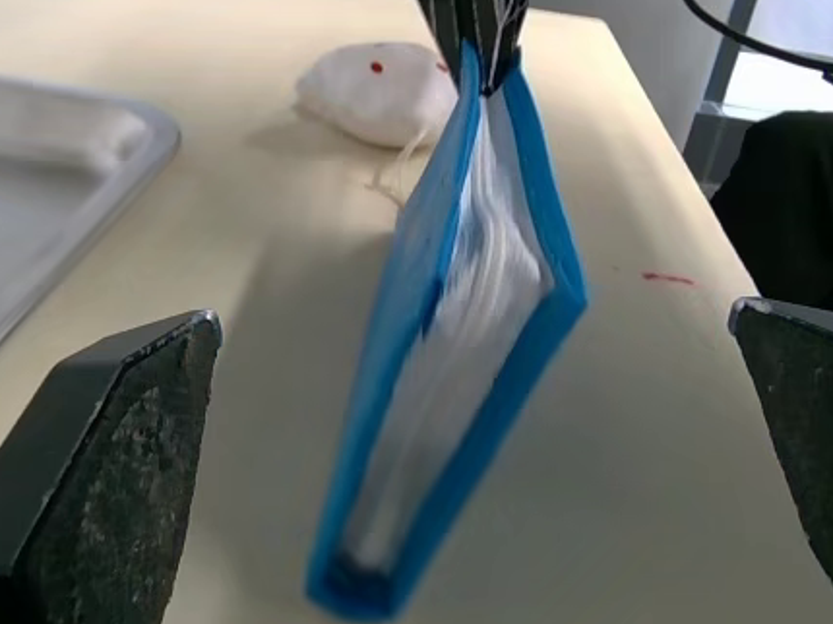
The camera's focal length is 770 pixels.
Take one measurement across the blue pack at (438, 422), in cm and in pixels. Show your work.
Physical size ≈ 12.1 cm
Endpoints: (373, 620), (540, 118)
Size in the image = √((540 - 373)² + (620 - 118)²) = 529 px
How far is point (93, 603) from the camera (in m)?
0.064
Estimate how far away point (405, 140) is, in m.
0.365
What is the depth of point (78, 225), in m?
0.259
